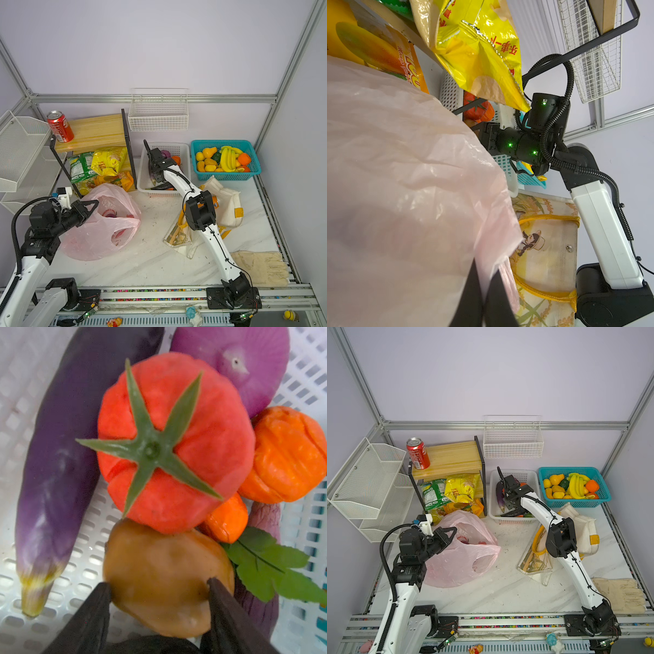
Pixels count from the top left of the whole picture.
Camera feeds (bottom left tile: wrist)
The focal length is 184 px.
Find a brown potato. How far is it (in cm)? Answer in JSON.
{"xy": [167, 579], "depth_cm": 8.5}
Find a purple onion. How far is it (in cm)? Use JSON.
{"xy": [238, 363], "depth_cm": 10.0}
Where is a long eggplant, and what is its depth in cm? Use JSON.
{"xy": [67, 461], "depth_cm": 9.8}
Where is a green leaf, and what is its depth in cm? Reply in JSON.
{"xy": [272, 564], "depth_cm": 12.2}
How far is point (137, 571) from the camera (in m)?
0.087
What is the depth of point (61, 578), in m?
0.123
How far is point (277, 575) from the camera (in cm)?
11.5
